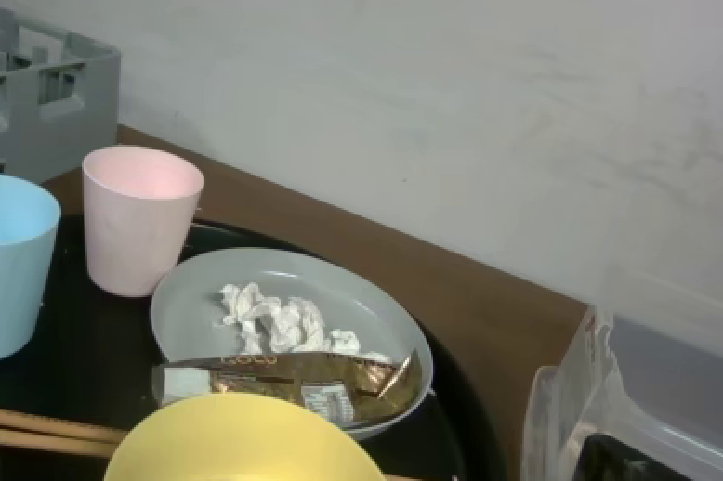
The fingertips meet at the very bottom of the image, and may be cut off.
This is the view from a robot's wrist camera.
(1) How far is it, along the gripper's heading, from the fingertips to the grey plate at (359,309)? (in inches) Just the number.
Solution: 12.5
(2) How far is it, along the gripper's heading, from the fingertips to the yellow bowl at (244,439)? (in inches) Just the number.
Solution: 5.8
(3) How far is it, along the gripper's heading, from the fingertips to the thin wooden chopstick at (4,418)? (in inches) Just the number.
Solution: 6.3
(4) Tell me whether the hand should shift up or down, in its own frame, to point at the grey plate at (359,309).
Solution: down
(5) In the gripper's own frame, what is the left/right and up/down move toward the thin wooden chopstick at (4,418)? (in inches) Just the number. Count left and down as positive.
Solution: [5.4, 5.1]
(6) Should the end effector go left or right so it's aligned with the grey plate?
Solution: right
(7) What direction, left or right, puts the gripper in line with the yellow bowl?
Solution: left
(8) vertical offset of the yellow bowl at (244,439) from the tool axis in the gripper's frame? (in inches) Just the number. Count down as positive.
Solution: 5.2
